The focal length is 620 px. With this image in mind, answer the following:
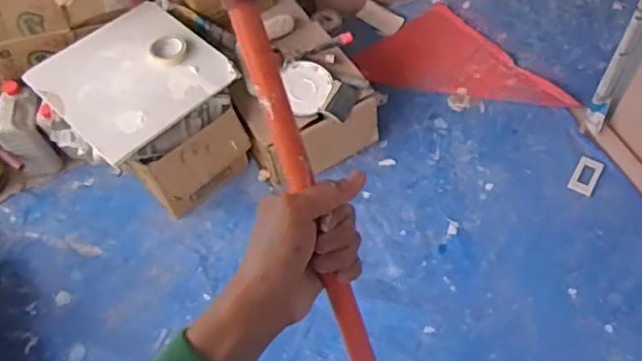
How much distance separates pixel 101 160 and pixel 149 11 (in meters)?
0.457

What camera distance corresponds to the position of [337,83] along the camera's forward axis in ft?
5.601

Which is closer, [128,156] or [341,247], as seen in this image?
[341,247]

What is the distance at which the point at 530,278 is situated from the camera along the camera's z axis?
1599 millimetres

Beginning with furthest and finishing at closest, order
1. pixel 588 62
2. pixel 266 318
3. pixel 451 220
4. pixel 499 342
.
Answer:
pixel 588 62
pixel 451 220
pixel 499 342
pixel 266 318

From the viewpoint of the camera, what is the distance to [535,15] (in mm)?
2145

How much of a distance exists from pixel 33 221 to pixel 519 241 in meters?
1.344

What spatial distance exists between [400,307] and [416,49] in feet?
2.957

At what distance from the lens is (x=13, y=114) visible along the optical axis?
5.661 ft

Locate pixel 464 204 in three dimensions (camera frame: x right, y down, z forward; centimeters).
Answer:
(41.6, 6.7, 175.0)

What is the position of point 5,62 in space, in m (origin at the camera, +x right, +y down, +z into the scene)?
(-0.825, -0.312, 1.713)

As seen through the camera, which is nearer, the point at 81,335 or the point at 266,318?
the point at 266,318

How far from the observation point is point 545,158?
179.9cm

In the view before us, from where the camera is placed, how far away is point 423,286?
5.351 feet

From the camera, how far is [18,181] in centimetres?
182.7

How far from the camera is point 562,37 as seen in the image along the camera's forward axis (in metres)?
2.070

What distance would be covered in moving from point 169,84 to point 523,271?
3.416 ft

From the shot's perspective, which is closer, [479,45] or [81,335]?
[81,335]

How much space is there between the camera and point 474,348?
60.52 inches

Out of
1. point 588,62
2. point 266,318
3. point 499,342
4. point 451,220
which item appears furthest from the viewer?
point 588,62

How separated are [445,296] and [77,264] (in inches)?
38.73

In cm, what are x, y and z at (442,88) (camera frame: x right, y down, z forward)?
(39.5, -29.6, 196.2)

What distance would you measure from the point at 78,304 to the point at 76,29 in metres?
0.729
